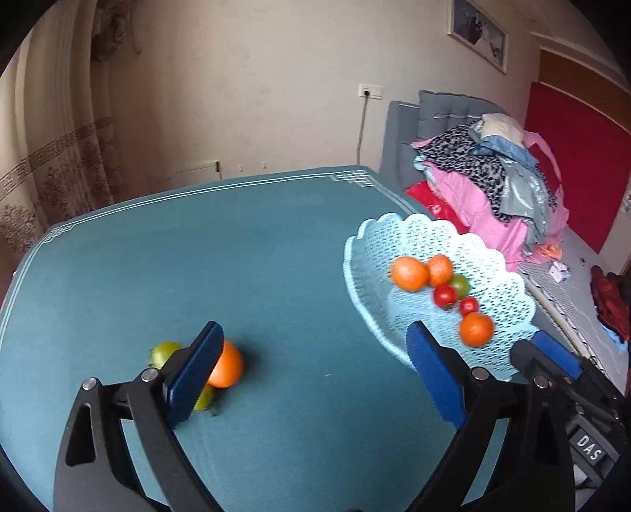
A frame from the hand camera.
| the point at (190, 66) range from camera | 83.4 centimeters. |
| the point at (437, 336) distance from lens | 20.9 centimeters. |
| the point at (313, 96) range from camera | 120.5 centimeters. |
